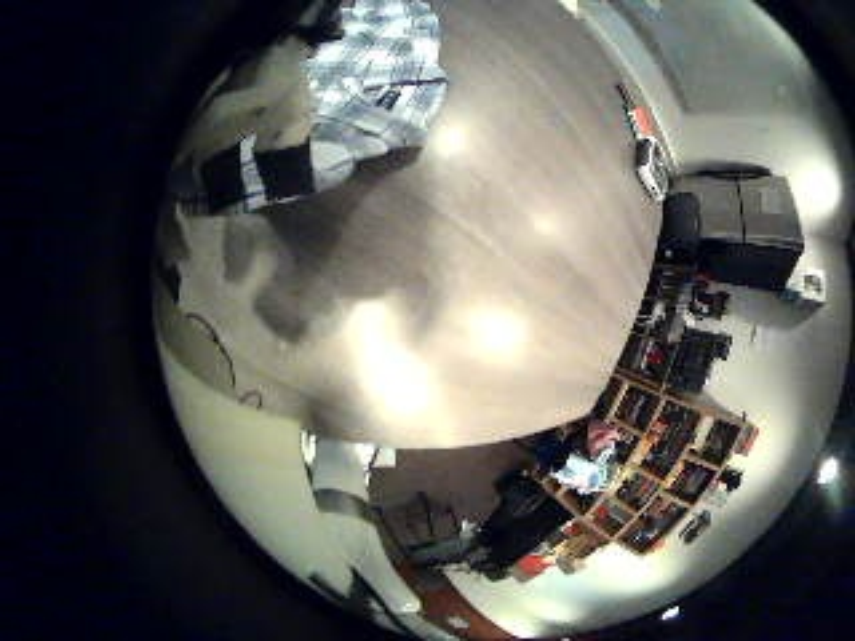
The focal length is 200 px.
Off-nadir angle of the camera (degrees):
21
